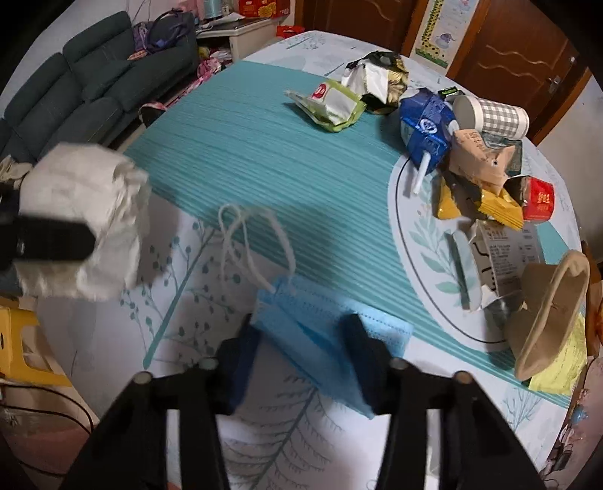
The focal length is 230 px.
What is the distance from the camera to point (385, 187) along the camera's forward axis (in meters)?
0.163

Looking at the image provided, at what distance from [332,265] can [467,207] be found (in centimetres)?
13.0

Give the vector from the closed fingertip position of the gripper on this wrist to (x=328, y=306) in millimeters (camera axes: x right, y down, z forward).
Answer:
(14, -9, 0)

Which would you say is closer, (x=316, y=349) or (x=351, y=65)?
(x=316, y=349)

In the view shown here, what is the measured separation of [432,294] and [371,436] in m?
0.101

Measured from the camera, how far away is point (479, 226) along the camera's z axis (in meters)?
0.133

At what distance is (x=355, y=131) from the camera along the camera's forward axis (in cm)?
18.3

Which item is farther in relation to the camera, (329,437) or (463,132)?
(463,132)

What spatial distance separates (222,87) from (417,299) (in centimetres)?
29.3

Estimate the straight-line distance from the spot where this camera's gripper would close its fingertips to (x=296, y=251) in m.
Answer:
0.044

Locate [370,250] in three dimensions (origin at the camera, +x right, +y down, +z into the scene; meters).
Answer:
(0.044, -0.006, 0.146)

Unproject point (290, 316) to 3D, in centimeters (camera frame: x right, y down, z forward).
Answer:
(-0.7, 3.1, 12.4)

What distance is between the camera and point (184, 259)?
0.138 m

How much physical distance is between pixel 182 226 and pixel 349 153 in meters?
0.141

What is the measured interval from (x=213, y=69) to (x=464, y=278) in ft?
5.393

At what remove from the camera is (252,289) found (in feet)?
0.441

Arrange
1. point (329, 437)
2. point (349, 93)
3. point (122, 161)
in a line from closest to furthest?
point (122, 161) < point (329, 437) < point (349, 93)

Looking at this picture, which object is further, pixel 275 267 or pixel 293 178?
pixel 293 178

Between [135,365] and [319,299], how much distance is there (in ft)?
0.431

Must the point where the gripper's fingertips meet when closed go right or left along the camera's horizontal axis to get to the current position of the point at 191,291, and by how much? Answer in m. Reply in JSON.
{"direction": "left", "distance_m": 0.070}

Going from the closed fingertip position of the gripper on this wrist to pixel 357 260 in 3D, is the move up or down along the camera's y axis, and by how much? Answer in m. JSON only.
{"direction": "up", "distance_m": 0.036}

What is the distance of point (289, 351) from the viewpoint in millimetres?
121

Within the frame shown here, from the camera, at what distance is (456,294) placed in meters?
0.138

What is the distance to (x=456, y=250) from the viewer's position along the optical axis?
149 millimetres

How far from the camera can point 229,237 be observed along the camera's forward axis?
14.5cm

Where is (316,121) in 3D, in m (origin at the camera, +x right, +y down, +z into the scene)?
(0.012, -0.118, 0.174)

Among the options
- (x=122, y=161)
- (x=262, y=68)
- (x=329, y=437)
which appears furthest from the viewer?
(x=262, y=68)
